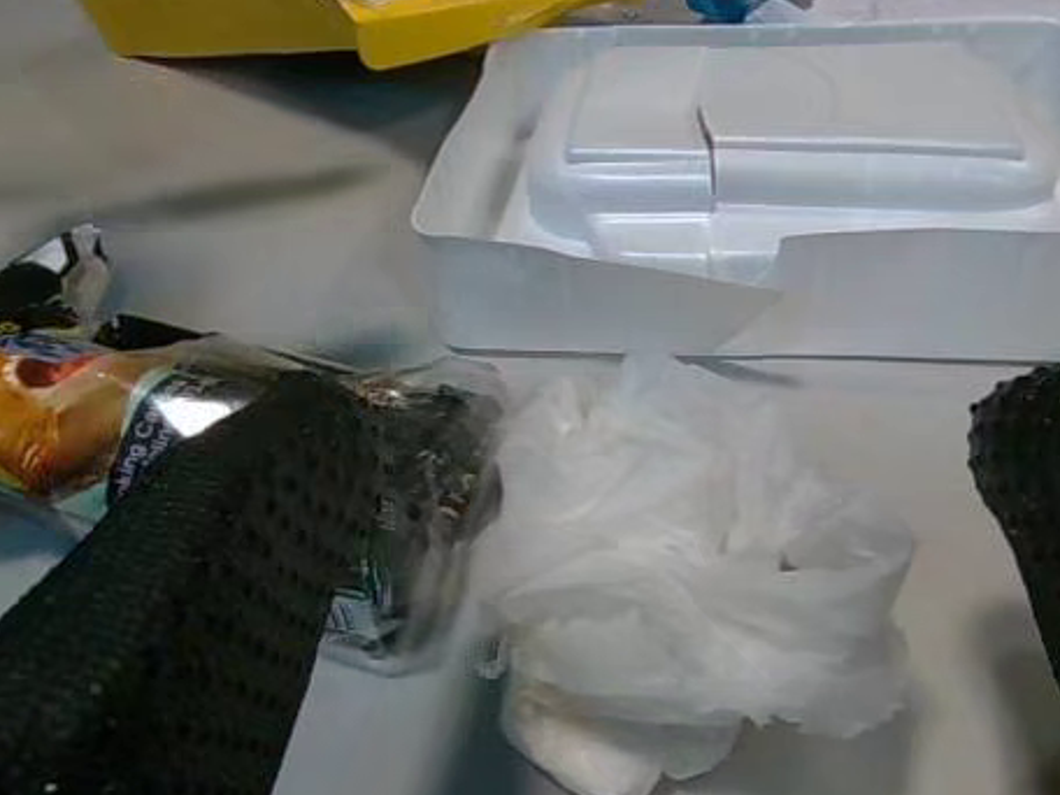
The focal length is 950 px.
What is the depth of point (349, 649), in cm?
13.9
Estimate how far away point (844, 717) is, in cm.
10.8
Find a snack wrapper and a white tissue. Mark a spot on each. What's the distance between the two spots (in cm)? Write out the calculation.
Snack wrapper: at (26, 400), depth ≈ 14.2 cm
White tissue: at (677, 586), depth ≈ 11.0 cm
Gap across the image ≈ 9.8 cm
Depth gap = 14.2 - 11.0 = 3.2 cm
Straight-line distance = √(gap across the image² + depth gap²) = √(9.8² + 3.2²) = 10.3 cm
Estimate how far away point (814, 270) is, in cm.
16.6
